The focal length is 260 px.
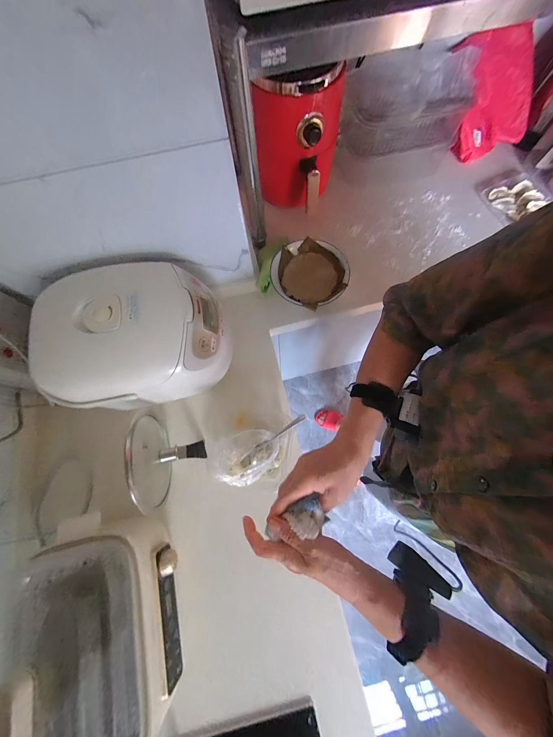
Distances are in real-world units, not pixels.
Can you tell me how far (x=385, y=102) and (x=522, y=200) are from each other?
0.478 meters

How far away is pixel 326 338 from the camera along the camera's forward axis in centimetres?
128.7

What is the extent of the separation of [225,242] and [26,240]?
34.6cm

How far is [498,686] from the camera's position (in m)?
0.258

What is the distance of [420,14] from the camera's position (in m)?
0.367

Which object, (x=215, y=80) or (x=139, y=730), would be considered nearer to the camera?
(x=215, y=80)

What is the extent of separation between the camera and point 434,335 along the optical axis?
1.048 feet

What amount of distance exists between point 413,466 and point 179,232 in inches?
22.78

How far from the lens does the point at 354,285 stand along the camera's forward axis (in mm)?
796

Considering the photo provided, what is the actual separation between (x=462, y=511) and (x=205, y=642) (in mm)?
537

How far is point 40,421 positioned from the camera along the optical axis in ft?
2.235

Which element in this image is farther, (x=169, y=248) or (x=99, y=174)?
(x=169, y=248)

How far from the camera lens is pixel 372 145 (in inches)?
29.82

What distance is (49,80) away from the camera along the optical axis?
0.936 feet

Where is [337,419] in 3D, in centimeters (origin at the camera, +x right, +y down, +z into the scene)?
(32.1, 27.1, 136.6)

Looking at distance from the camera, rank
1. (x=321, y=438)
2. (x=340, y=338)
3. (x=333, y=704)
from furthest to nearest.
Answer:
1. (x=321, y=438)
2. (x=340, y=338)
3. (x=333, y=704)

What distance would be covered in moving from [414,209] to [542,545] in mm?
864

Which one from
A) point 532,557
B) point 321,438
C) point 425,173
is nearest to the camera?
point 532,557

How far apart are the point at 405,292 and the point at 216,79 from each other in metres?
0.351

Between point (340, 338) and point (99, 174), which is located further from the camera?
point (340, 338)

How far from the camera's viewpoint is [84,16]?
0.247 metres

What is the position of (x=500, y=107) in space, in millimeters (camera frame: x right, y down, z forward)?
(690, -804, 794)

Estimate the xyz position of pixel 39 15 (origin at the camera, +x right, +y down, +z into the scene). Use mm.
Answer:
(-223, -332, 243)
